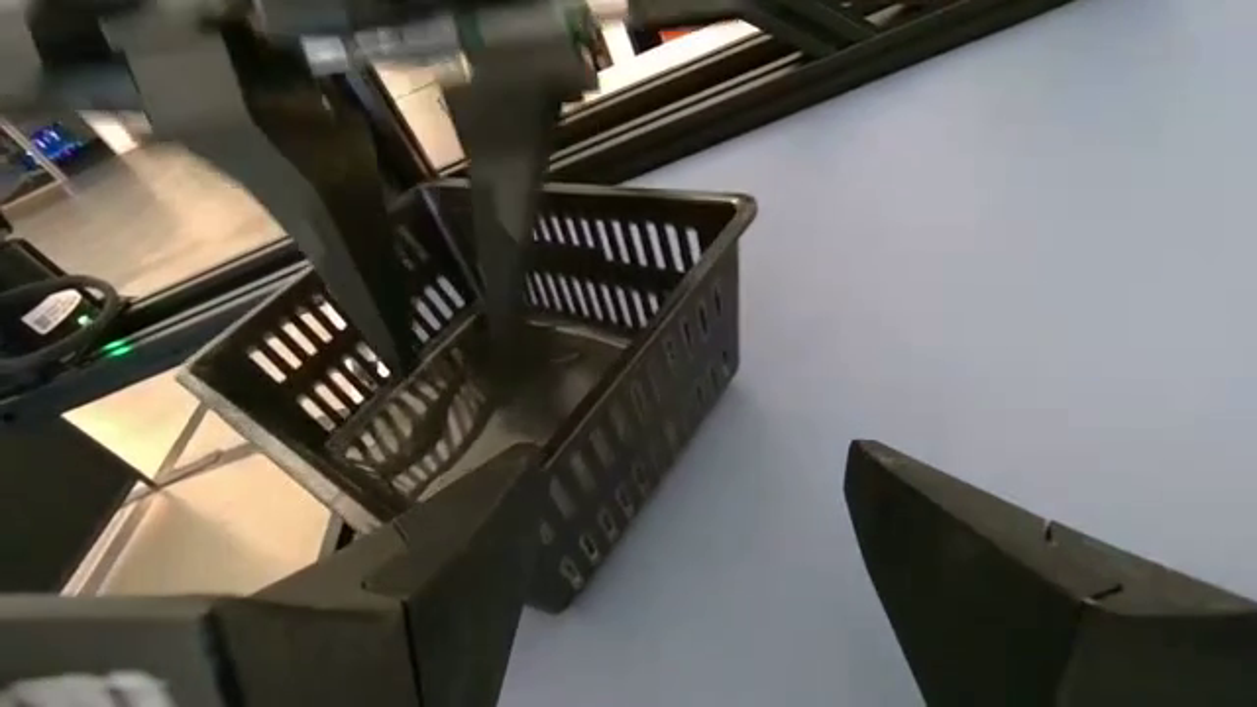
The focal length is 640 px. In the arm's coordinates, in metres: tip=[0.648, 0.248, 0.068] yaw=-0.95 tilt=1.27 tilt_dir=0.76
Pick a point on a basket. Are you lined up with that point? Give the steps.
Basket: pixel (378, 435)
Going straight down, the gripper lands at: (772, 597)
Gap right in the picture ≈ -0.129 m
Gap up in the picture ≈ 0.088 m
Picture right, in the arm's axes = (cos(yaw), sin(yaw)) = (cos(-0.95), sin(-0.95)) = (0.582, -0.813)
Picture up, in the arm's axes = (-sin(yaw), cos(yaw)) = (0.813, 0.582)
Move = gap right * picture right + gap up * picture up = -0.129 * (0.582, -0.813) + 0.088 * (0.813, 0.582) = (-0.004, 0.156) m
New position = tip + move = (0.648, 0.248) + (-0.004, 0.156) = (0.644, 0.404) m
Distance to move = sqrt((-0.004)^2 + 0.156^2) = 0.156 m
Lined up (within 0.02 m)? 0.156 >= 0.02, so no
